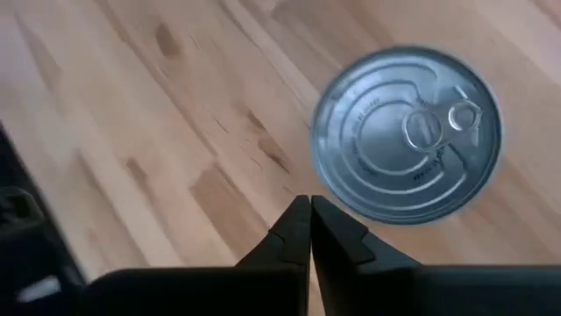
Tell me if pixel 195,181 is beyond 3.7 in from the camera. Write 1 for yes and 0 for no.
1
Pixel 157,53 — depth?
236 mm
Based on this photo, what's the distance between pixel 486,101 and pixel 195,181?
201 mm
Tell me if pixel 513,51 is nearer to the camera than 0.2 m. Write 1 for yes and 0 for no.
1
